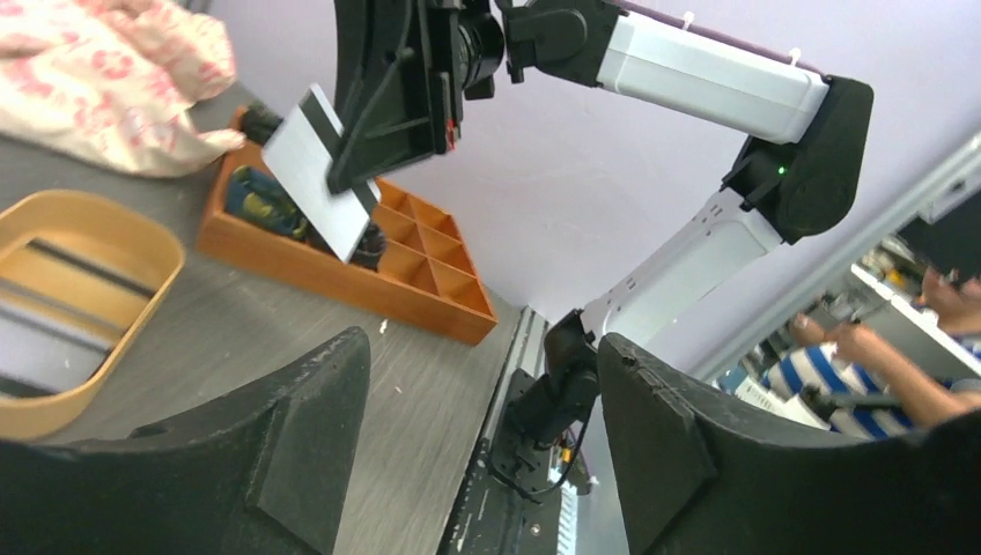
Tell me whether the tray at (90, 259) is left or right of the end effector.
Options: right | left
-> left
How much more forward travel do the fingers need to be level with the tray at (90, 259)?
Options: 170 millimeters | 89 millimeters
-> 170 millimeters
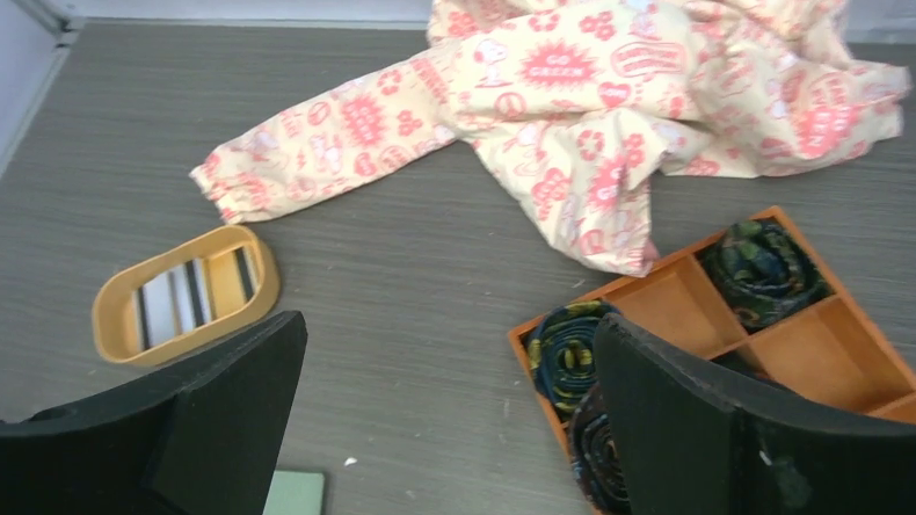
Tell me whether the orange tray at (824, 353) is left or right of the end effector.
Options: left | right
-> right
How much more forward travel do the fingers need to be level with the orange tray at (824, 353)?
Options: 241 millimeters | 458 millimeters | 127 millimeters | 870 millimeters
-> 127 millimeters
